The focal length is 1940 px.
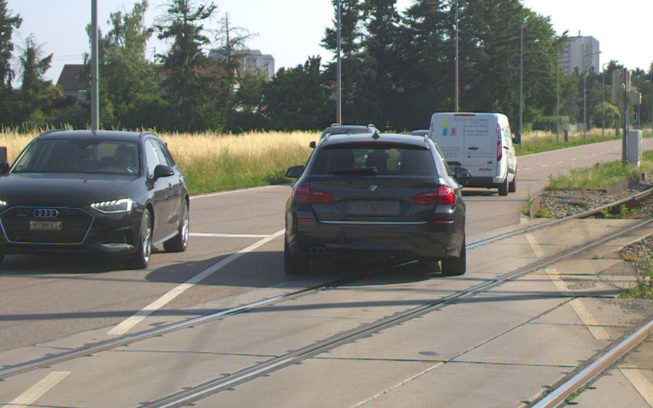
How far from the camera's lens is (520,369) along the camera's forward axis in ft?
40.0

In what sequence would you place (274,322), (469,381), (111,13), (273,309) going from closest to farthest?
1. (469,381)
2. (274,322)
3. (273,309)
4. (111,13)

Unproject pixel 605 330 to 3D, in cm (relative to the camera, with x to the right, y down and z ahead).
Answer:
(209, 95, 1454)

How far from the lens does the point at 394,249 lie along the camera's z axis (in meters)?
18.7

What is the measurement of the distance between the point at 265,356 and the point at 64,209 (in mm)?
7764

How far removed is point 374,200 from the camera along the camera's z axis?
18614mm

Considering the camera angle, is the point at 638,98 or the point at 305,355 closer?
the point at 305,355

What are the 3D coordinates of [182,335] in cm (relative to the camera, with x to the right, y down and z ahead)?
(-104, 95, 1407)

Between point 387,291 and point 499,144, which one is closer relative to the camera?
point 387,291

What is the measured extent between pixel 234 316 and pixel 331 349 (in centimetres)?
242

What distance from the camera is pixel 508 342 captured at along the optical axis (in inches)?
539

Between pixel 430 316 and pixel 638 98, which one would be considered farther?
pixel 638 98

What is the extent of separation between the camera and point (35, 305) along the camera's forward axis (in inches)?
631

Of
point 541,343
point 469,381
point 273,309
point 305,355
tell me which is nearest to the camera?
point 469,381

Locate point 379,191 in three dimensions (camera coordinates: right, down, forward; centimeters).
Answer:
(51, -12, 1863)

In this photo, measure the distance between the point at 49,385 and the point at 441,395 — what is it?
7.55 ft

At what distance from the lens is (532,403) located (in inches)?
425

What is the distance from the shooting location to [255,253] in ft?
73.8

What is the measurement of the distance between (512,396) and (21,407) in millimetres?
2750

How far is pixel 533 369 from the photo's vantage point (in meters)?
12.2

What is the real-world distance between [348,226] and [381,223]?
0.31 m

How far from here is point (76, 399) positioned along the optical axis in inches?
428

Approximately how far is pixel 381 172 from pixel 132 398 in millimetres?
8103
